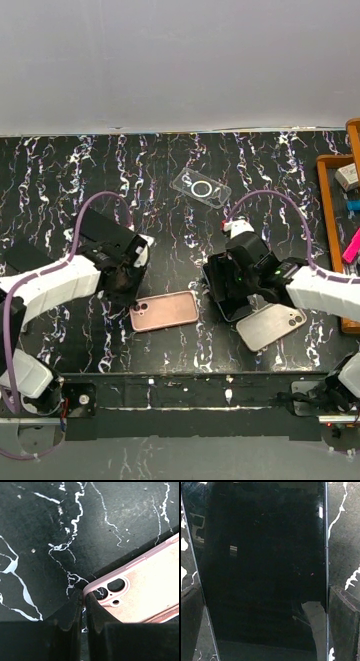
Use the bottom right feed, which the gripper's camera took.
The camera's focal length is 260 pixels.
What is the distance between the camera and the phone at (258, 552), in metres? Around 0.134 m.
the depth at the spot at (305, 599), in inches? Around 5.6 in.
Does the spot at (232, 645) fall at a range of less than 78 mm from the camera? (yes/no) No.
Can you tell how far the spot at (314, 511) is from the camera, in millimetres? Around 122 mm.
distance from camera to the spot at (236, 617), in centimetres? Around 15.2 cm.
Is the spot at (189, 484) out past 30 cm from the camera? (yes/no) No.
